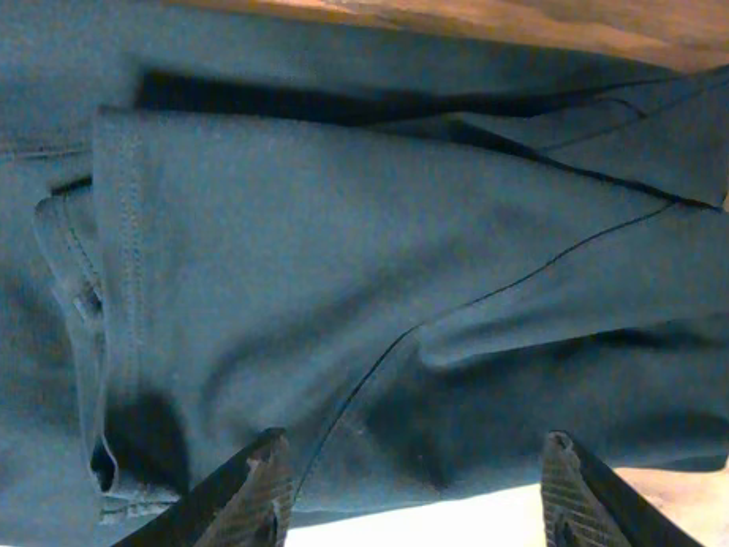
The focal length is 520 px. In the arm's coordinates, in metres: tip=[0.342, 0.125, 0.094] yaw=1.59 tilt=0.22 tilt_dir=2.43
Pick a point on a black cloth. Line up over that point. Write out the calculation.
Black cloth: pixel (367, 237)
Spot straight below the gripper: (381, 316)
Error right in the image ≈ -0.004 m
Error up in the image ≈ 0.028 m
Image right, in the arm's axes = (cos(yaw), sin(yaw)) = (cos(1.59), sin(1.59)) = (-0.019, 1.000)
Image up, in the arm's axes = (-sin(yaw), cos(yaw)) = (-1.000, -0.019)
Move = error right * image right + error up * image up = -0.004 * (-0.019, 1.000) + 0.028 * (-1.000, -0.019) = (-0.028, -0.005) m
Goal = tip + move = (0.342, 0.125) + (-0.028, -0.005) = (0.314, 0.120) m
Distance to move = sqrt((-0.028)^2 + (-0.005)^2) = 0.028 m
Lined up to begin with (within 0.02 m)? 0.028 >= 0.02, so no
